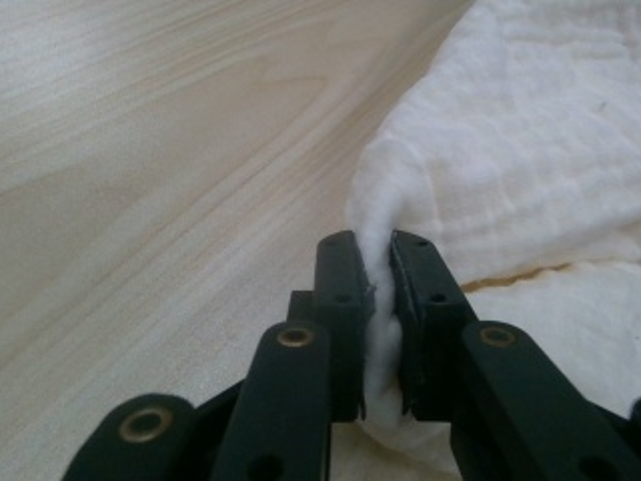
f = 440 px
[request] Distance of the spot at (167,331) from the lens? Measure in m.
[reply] 0.11 meters
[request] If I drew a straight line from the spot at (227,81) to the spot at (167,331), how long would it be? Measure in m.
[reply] 0.09 meters
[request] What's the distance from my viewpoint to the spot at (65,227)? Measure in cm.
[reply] 12 centimeters
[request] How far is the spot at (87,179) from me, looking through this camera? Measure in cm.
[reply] 12 centimeters
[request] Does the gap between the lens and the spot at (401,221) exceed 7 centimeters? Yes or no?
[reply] yes
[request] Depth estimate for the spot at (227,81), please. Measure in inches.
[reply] 6 inches
